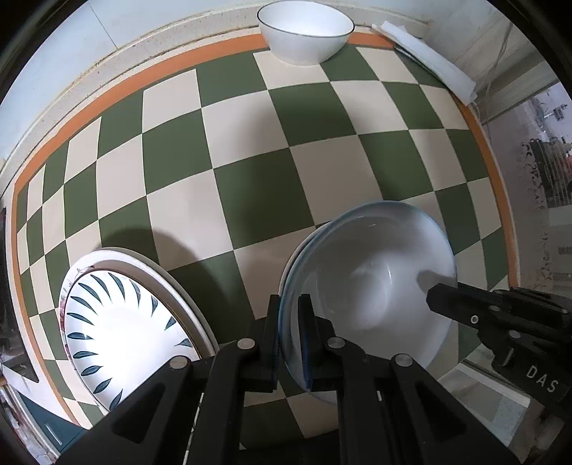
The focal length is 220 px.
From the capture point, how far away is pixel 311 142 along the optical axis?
20.6 centimetres

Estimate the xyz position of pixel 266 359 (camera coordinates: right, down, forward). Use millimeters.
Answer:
(-8, 42, 71)

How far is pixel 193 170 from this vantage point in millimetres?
196

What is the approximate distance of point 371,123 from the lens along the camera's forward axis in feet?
0.697

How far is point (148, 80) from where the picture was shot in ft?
0.640

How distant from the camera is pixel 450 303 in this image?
102 millimetres

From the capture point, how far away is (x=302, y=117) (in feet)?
0.677

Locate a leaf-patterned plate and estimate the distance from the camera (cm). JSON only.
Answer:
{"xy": [118, 328], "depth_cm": 15.8}

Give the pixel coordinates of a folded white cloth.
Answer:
[429, 57]

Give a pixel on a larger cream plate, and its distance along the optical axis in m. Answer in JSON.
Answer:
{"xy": [164, 281], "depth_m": 0.144}

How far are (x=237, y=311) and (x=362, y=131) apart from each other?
0.226 m

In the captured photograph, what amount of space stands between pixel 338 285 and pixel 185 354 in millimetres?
142

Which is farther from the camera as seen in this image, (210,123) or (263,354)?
(210,123)

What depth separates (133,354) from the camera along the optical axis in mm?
159

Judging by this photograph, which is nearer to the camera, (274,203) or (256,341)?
(256,341)

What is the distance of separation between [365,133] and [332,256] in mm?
152

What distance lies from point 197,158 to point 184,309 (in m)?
0.144

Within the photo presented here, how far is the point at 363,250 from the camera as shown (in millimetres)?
151

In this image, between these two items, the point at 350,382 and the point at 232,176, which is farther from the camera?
the point at 232,176

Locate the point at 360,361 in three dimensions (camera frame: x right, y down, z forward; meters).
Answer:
(0.024, 0.040, 0.063)
